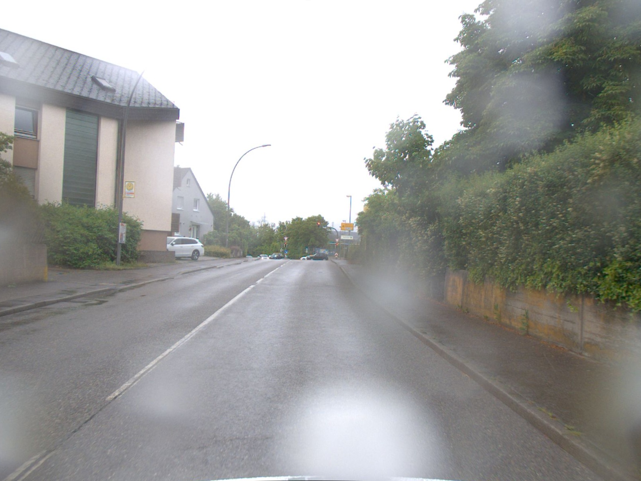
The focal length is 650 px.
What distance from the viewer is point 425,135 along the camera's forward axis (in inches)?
776

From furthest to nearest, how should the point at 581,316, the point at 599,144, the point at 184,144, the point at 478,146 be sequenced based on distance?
1. the point at 184,144
2. the point at 478,146
3. the point at 581,316
4. the point at 599,144

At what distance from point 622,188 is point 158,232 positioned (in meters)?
33.6

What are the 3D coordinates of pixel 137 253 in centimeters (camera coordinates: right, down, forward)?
(-891, 62, 3128)

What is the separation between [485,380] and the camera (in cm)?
722

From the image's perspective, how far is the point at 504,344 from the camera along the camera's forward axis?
9.48 m

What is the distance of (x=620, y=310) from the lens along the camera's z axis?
7.92 meters

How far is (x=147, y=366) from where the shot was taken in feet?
25.7

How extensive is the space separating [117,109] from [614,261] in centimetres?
2991

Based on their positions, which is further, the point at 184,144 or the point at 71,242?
the point at 184,144

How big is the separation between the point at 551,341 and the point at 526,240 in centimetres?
177

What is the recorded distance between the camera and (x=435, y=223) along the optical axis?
17.3 metres

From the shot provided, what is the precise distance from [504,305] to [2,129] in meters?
24.9

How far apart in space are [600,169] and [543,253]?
2480 mm

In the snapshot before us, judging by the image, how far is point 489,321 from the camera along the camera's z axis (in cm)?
1222

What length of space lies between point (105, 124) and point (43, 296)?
64.7 ft

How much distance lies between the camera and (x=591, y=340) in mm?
8649

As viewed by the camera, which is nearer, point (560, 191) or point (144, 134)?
point (560, 191)

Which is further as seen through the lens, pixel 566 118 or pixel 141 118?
pixel 141 118

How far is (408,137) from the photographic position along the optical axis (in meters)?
18.8

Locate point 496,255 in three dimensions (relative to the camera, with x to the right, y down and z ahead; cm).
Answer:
(339, 28, 1253)

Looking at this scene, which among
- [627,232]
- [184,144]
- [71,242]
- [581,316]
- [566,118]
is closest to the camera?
[627,232]

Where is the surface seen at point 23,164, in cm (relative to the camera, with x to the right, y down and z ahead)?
(-1374, -334, 2954)
